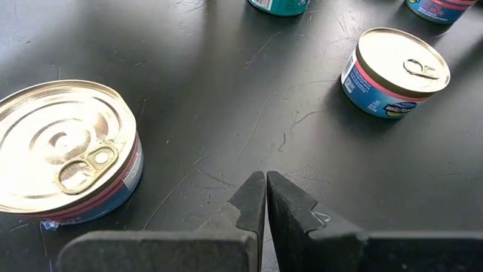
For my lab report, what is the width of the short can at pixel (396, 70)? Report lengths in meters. about 0.073m
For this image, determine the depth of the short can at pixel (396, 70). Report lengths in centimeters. about 21.1cm
